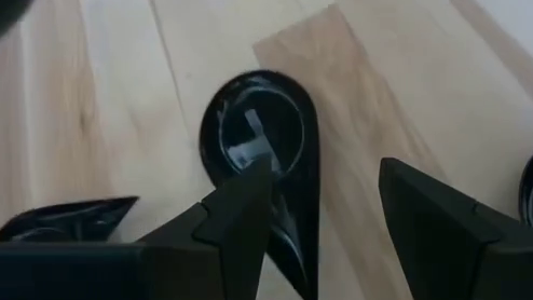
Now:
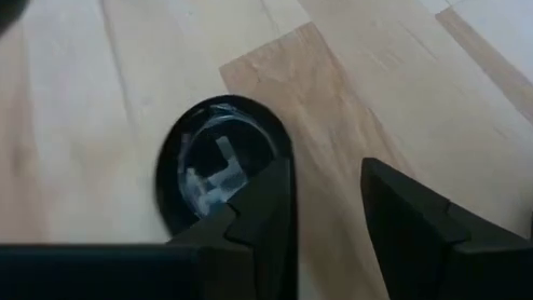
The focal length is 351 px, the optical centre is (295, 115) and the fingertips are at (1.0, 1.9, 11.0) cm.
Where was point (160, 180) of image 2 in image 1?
[202, 142]
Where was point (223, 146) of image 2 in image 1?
[252, 119]
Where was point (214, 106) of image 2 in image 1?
[249, 79]
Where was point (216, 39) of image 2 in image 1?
[249, 19]
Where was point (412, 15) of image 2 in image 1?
out of view
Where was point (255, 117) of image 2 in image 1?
[285, 88]
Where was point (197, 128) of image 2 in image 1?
[235, 98]
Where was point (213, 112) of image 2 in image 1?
[248, 84]
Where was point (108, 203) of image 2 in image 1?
[160, 160]
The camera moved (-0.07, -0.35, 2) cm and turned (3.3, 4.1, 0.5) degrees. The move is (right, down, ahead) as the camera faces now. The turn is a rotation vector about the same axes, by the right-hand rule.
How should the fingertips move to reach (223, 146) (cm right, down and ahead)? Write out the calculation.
Same point in image 1: (252, 119)
Lens distortion: small
With the camera's turn undone = (252, 119) rotated by (-3.3, -4.1, -0.5) degrees = (226, 140)
Shift in y = 140 − 146 = -6 px, too small to triangulate
Depth ≈ 12.8 cm
Right of the camera = (x − centre x) × depth / focal length = (223 − 295) × 12.8 / 351 = -2.6 cm
Down from the camera = (y − centre y) × depth / focal length = (146 − 115) × 12.8 / 351 = 1.1 cm
Offset = (right, down, depth) − fingertips = (-2.6, 1.1, 12.8) − (1.0, 1.9, 11.0) = (-3.6, -0.8, 1.8) cm
Would the fingertips close on that exact spot? no
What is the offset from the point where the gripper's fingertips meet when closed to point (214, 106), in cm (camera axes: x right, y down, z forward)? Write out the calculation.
Same point in image 1: (249, 79)
Lens distortion: small
With the camera's turn undone = (249, 79) rotated by (-3.3, -4.1, -0.5) degrees = (223, 100)
Shift in x = 223 − 214 = 9 px, too small to triangulate
Depth ≈ 13.4 cm
Right of the camera = (x − centre x) × depth / focal length = (214 − 295) × 13.4 / 351 = -3.1 cm
Down from the camera = (y − centre y) × depth / focal length = (106 − 115) × 13.4 / 351 = -0.3 cm
Offset = (right, down, depth) − fingertips = (-3.1, -0.3, 13.4) − (1.0, 1.9, 11.0) = (-4.1, -2.2, 2.4) cm
Would the fingertips close on that exact spot? no
